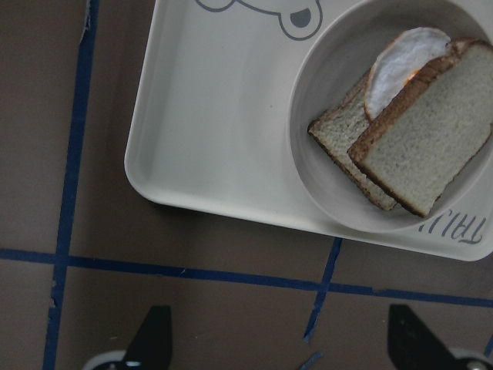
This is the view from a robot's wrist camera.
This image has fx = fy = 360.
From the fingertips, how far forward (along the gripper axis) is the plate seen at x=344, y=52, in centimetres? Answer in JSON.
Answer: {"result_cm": 15}
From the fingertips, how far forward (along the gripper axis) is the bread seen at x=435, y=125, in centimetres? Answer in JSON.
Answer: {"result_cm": 13}
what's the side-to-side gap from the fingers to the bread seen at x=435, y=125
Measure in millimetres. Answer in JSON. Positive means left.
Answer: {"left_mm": -132}
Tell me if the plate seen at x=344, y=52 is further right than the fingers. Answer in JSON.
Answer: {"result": true}
